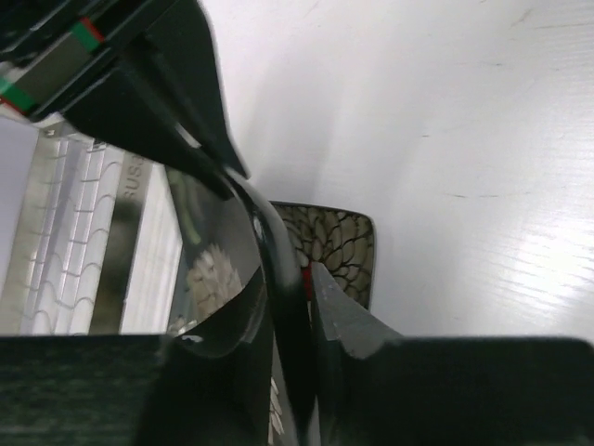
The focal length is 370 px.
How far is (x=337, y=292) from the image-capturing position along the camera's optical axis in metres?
0.107

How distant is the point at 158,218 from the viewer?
0.420m

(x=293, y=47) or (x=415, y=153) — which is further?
(x=293, y=47)

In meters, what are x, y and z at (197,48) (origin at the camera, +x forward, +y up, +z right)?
(0.119, 0.059, -0.033)

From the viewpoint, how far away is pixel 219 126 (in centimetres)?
14.3

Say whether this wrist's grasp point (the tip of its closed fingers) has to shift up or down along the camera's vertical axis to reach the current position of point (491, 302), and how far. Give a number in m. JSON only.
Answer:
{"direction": "down", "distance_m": 0.024}

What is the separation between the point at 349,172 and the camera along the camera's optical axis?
272 millimetres

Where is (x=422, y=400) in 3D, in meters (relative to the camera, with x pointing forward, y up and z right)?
(0.030, -0.014, 0.010)

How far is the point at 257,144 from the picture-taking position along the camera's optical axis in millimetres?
338

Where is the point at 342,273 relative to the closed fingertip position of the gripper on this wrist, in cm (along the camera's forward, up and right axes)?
(9.6, -1.3, 3.1)

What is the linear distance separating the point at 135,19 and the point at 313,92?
22.1 cm

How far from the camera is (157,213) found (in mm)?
419

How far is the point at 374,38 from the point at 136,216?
259 mm

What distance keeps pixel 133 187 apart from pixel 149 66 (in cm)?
24.8

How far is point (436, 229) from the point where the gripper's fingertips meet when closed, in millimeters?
117

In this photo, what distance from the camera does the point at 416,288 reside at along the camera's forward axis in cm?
22.8

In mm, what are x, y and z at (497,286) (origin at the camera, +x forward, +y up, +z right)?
(201, -32, 110)

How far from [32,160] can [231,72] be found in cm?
35.2

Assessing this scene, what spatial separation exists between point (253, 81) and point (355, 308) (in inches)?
12.38

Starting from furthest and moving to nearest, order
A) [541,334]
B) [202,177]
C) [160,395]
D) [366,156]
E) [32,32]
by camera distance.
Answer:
[366,156], [541,334], [202,177], [32,32], [160,395]

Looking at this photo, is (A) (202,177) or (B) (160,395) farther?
(A) (202,177)

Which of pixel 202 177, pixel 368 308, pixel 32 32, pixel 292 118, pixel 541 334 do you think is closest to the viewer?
pixel 32 32

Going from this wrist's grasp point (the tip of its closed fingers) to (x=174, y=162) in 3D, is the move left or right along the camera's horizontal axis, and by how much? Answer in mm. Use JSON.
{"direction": "left", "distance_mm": 45}

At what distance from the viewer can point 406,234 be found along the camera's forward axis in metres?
0.237

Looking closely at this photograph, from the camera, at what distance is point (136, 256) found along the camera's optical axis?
1.406 feet

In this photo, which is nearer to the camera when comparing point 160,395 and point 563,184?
point 160,395

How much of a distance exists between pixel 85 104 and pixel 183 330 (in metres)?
0.262
